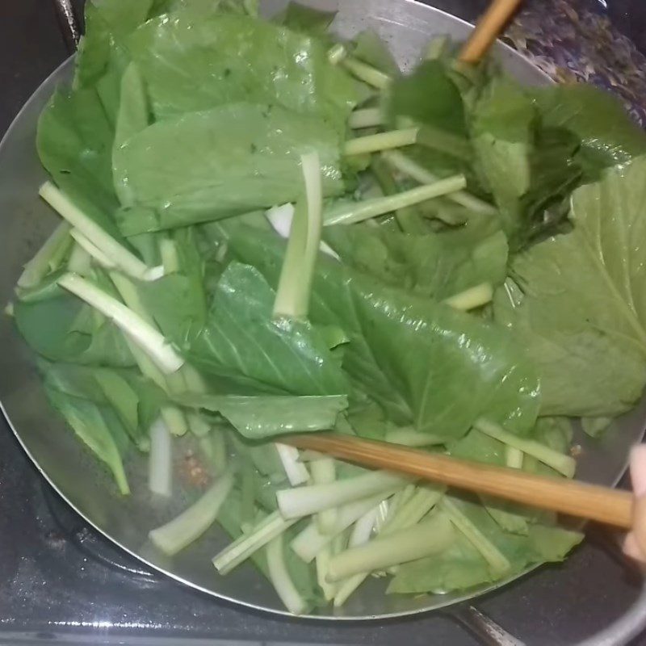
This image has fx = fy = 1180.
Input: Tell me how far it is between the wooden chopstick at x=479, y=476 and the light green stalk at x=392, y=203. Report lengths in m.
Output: 0.146
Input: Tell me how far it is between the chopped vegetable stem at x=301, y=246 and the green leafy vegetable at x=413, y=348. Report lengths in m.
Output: 0.067
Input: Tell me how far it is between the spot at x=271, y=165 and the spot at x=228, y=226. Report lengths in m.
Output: 0.037
